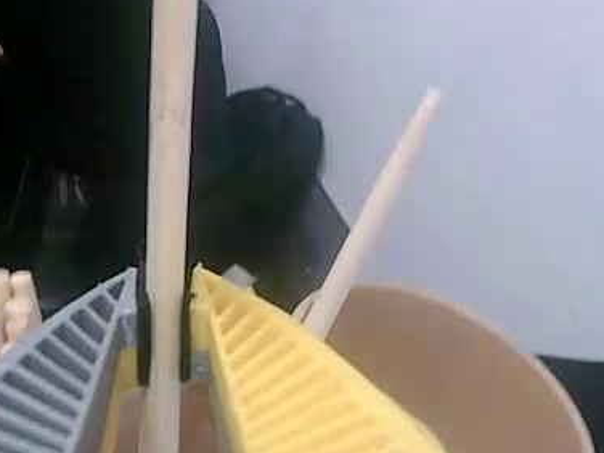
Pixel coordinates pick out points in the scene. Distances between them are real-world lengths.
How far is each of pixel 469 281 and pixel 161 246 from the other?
2.596ft

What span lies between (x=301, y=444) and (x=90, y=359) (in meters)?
0.033

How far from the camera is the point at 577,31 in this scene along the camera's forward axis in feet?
2.490

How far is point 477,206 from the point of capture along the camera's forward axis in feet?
2.860

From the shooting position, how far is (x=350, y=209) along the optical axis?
3.522ft

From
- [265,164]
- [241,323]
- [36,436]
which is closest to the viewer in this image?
[36,436]

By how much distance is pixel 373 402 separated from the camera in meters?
0.097

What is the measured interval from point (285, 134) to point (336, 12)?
0.667 feet

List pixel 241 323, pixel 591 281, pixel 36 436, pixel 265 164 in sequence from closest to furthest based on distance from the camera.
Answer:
1. pixel 36 436
2. pixel 241 323
3. pixel 591 281
4. pixel 265 164

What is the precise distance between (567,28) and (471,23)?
0.137 metres

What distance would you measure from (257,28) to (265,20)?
31mm

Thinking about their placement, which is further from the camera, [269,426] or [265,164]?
[265,164]

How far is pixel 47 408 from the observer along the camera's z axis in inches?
3.61

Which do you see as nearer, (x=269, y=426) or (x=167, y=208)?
(x=269, y=426)

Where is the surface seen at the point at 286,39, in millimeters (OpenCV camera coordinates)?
(-25, -315, 1213)

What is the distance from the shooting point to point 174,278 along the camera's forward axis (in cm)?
12.9

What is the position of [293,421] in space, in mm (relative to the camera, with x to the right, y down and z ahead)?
(-1, 24, 94)

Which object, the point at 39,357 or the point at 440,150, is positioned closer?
the point at 39,357

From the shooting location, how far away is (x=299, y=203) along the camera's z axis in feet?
3.903

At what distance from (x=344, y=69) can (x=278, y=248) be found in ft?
1.057

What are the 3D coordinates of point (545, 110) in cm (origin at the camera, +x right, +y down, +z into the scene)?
(25.5, -12.4, 79.3)

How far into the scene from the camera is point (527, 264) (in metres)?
0.813

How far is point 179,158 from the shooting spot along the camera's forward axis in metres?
0.122
